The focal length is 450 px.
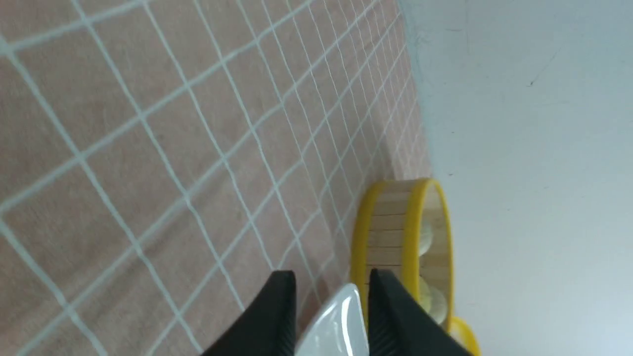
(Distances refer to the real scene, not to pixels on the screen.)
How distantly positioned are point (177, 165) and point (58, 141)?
63mm

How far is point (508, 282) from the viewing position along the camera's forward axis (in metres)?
0.855

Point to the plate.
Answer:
[340, 322]

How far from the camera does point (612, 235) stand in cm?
73.4

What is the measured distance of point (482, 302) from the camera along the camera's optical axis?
2.958 feet

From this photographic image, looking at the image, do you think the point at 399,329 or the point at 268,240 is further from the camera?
the point at 268,240

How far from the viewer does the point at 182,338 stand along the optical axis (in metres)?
0.217

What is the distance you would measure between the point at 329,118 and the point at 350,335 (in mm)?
196

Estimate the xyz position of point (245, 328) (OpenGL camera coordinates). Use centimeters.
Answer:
(-1.4, -2.7, -8.5)

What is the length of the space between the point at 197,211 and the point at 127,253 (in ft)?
0.161

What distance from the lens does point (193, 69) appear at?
9.16 inches

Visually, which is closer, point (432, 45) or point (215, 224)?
point (215, 224)

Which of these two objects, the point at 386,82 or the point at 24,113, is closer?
the point at 24,113

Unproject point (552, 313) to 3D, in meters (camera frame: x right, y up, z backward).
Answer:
(0.443, -0.248, -0.854)

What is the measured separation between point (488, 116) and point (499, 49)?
0.104 metres

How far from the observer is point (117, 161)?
18.4 cm

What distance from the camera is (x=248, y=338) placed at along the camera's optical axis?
8.1 cm

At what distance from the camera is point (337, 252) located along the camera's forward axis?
1.379ft
